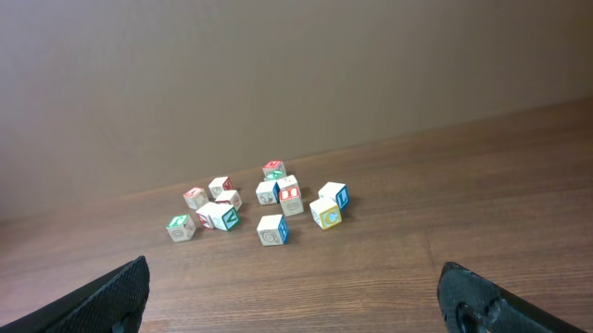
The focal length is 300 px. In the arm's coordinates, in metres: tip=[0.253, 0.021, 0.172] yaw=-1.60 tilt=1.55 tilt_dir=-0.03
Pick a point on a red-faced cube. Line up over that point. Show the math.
Red-faced cube: pixel (291, 203)
Where the gripper would land: below the image
Error right in the image ≈ -0.049 m
Error up in the image ≈ 0.310 m
Image right, in the arm's axes = (cos(yaw), sin(yaw)) = (cos(-1.60), sin(-1.60)) = (-0.029, -1.000)
Image up, in the arm's axes = (-sin(yaw), cos(yaw)) = (1.000, -0.029)
Move = error right · image right + error up · image up = -0.049 · (-0.029, -1.000) + 0.310 · (1.000, -0.029) = (0.311, 0.040) m
Target = tip + move = (0.253, 0.021) + (0.311, 0.040) = (0.564, 0.061) m
Length of the move = √(0.311² + 0.040²) = 0.314 m
Lined up to begin with (within 0.02 m)? 0.314 ≥ 0.02, so no
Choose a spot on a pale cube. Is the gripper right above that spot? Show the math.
Pale cube: pixel (272, 228)
Where the gripper would land: below the image
Error right in the image ≈ -0.071 m
Error up in the image ≈ 0.249 m
Image right, in the arm's axes = (cos(yaw), sin(yaw)) = (cos(-1.60), sin(-1.60)) = (-0.029, -1.000)
Image up, in the arm's axes = (-sin(yaw), cos(yaw)) = (1.000, -0.029)
Move = error right · image right + error up · image up = -0.071 · (-0.029, -1.000) + 0.249 · (1.000, -0.029) = (0.251, 0.064) m
Target = tip + move = (0.253, 0.021) + (0.251, 0.064) = (0.504, 0.085) m
Length of the move = √(0.251² + 0.064²) = 0.259 m
Lined up (within 0.02 m)? 0.259 ≥ 0.02, so no
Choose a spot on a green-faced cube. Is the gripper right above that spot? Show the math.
Green-faced cube: pixel (180, 227)
Where the gripper would land: below the image
Error right in the image ≈ -0.229 m
Error up in the image ≈ 0.310 m
Image right, in the arm's axes = (cos(yaw), sin(yaw)) = (cos(-1.60), sin(-1.60)) = (-0.029, -1.000)
Image up, in the arm's axes = (-sin(yaw), cos(yaw)) = (1.000, -0.029)
Move = error right · image right + error up · image up = -0.229 · (-0.029, -1.000) + 0.310 · (1.000, -0.029) = (0.317, 0.220) m
Target = tip + move = (0.253, 0.021) + (0.317, 0.220) = (0.570, 0.241) m
Length of the move = √(0.317² + 0.220²) = 0.386 m
Lined up (within 0.02 m)? 0.386 ≥ 0.02, so no
